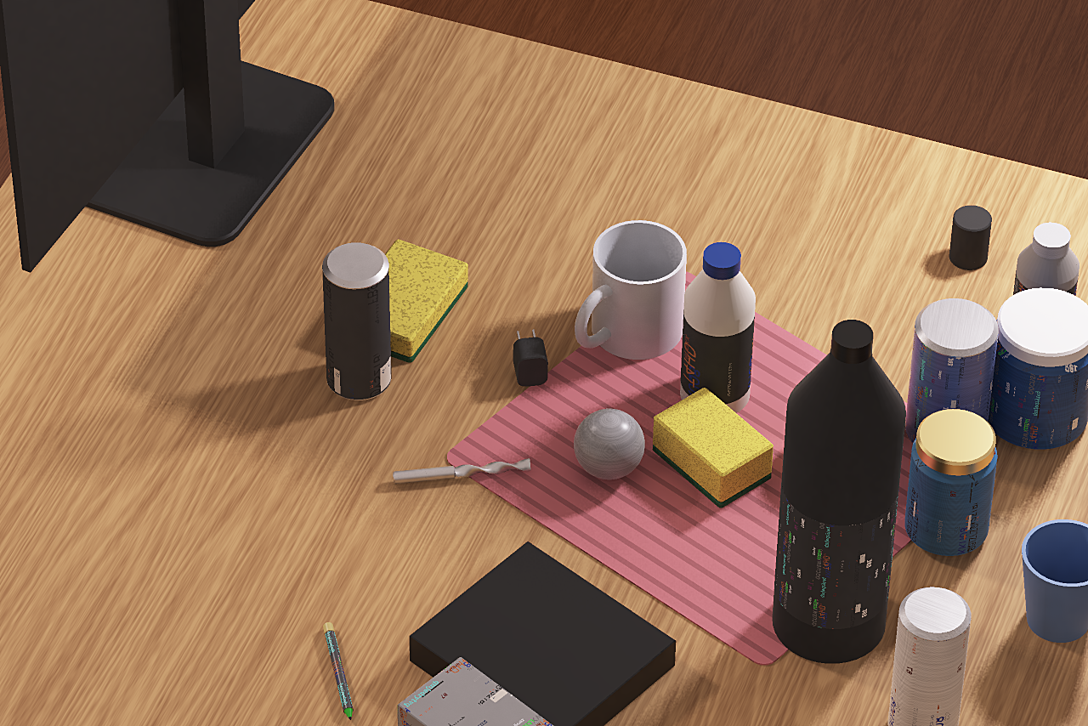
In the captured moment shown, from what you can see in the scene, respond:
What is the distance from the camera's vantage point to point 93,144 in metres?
3.47

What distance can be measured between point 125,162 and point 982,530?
0.83 metres

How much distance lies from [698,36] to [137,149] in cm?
169.4

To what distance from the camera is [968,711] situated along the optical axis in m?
3.24

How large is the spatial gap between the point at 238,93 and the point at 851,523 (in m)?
0.78

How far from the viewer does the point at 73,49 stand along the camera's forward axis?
3.38 meters

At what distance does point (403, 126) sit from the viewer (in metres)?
3.71

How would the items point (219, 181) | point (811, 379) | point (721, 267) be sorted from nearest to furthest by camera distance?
point (811, 379), point (721, 267), point (219, 181)

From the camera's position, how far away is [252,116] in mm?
3700

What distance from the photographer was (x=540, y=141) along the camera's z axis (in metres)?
3.69

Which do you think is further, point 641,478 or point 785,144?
point 785,144

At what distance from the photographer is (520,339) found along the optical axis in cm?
347.0

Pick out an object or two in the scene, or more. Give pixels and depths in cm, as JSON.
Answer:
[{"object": "pen", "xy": [338, 669], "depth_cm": 325.1}]

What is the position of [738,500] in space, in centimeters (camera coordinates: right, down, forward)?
(15.5, 10.9, 338.9)

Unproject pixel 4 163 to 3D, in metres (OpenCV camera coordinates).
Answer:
(-0.644, -0.238, 5.081)

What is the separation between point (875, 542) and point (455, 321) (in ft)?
1.66

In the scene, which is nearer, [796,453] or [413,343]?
[796,453]

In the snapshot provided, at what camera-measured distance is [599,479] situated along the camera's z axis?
3404 mm
